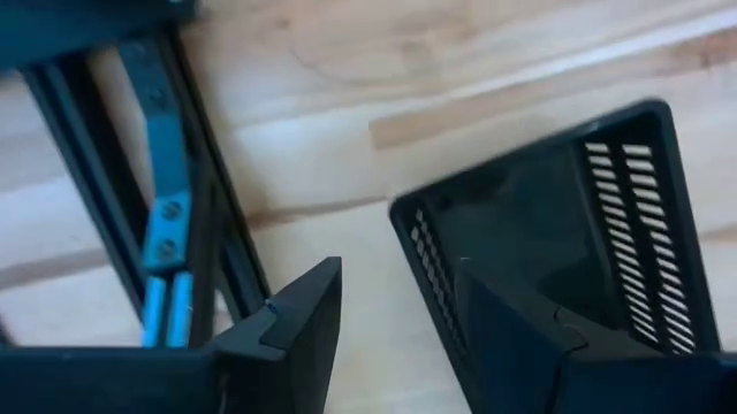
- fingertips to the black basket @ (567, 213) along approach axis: 9.9 cm
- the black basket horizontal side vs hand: right
